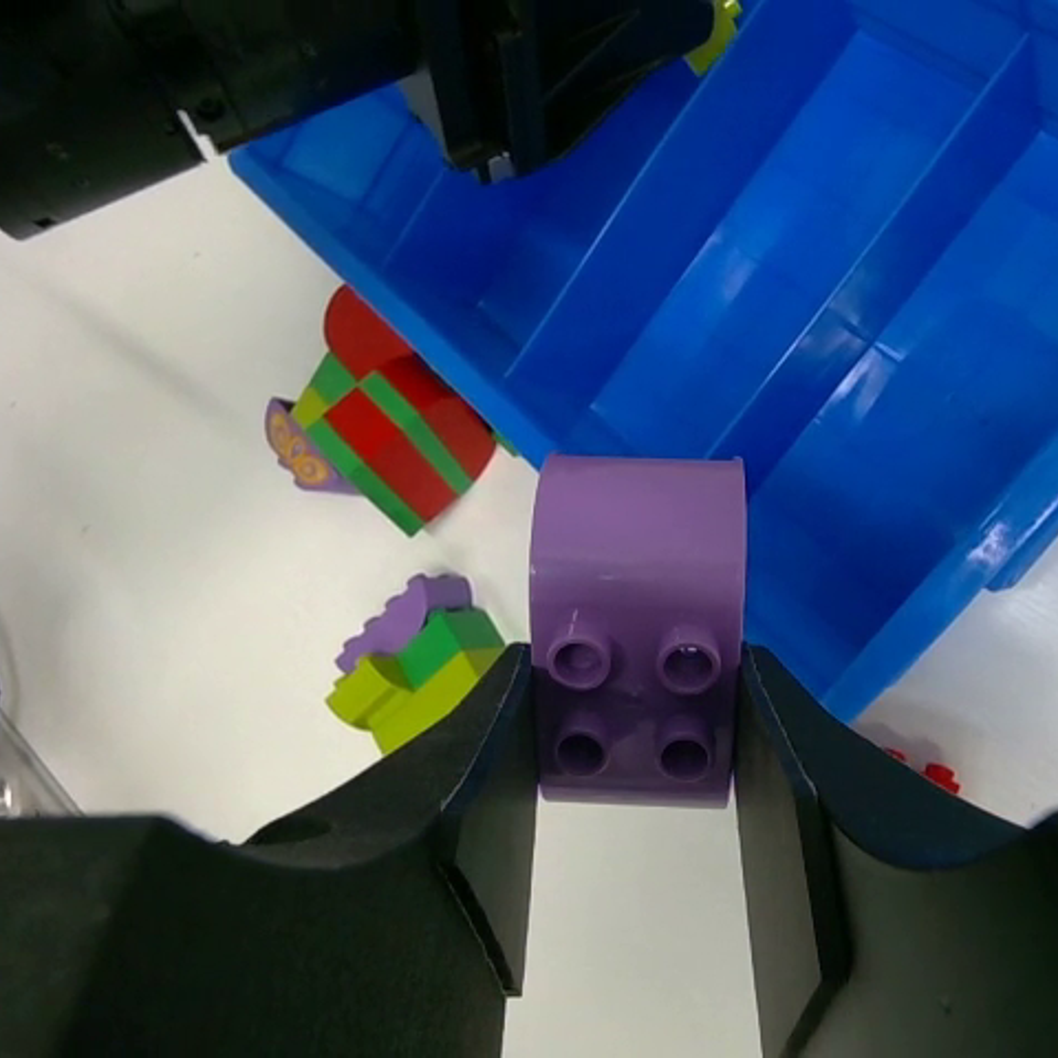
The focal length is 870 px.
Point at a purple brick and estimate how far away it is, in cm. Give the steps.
Position in the image: (640, 538)
Edge pixels: (632, 800), (641, 461)
Apparent size = √((641 − 632)² + (800 − 461)²) = 339 px
True size ≈ 5.4 cm
Depth = focal length × true size / apparent size = 870 × 5.4 / 339 = 13.9 cm
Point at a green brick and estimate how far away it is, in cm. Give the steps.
Position in the image: (448, 633)
Edge pixels: (399, 663), (488, 619)
Apparent size = √((488 − 399)² + (663 − 619)²) = 99 px
True size ≈ 4.2 cm
Depth = focal length × true size / apparent size = 870 × 4.2 / 99 = 36.9 cm
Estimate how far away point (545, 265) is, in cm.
38.3
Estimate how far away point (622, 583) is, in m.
0.13
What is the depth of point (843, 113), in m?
0.33
